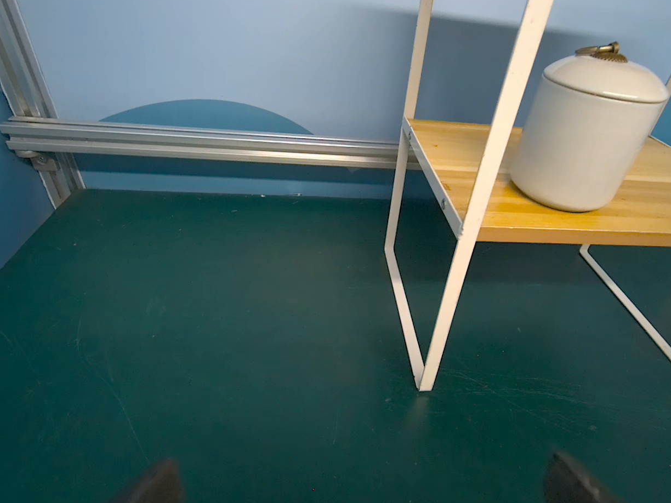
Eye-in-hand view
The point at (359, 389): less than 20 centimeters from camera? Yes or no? no
